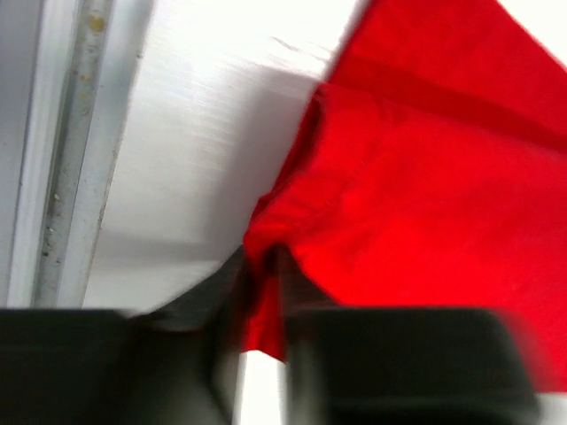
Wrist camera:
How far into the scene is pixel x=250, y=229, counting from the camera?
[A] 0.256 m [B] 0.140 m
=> B
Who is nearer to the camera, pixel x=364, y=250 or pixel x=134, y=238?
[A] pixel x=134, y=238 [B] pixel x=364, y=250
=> A
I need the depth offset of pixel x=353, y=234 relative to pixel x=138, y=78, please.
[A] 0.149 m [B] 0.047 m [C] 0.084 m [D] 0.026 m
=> B
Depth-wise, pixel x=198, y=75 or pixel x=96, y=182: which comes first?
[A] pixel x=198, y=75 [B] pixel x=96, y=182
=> A
